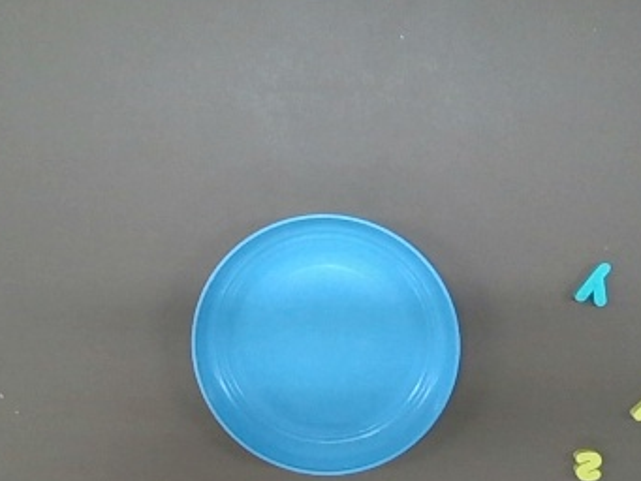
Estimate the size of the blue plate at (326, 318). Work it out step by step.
Real size ≈ 19.7 cm
Opposite edges: (208, 403), (443, 286)
Size in pixels = √((443 - 208)² + (403 - 286)²) = 263 px
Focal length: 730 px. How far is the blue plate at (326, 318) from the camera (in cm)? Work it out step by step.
Distance from the camera = focal length · real size / size in pixels = 730 · 19.7 / 263 = 54.7 cm
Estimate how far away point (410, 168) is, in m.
0.539
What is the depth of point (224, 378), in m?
0.557
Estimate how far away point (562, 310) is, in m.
0.550
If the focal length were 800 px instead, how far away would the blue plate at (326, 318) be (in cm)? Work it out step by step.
Distance from the camera = focal length · real size / size in pixels = 800 · 19.7 / 263 = 59.9 cm
